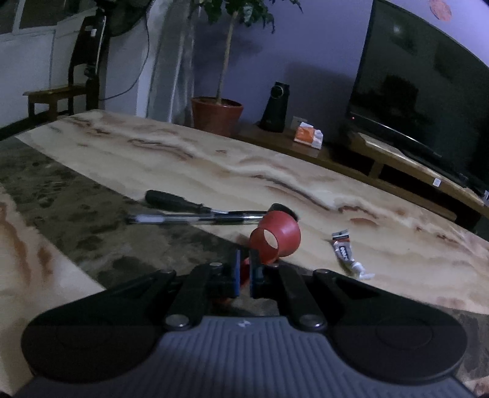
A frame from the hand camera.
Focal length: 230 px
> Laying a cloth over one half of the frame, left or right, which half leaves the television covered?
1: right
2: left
1
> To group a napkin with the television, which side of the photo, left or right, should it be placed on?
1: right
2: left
1
